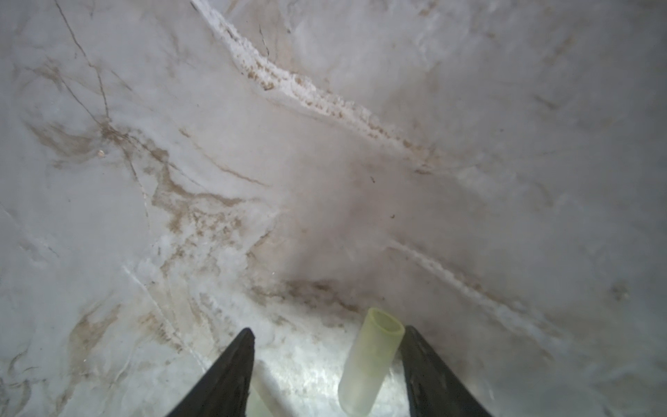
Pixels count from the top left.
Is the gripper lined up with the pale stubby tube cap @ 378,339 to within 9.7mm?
no

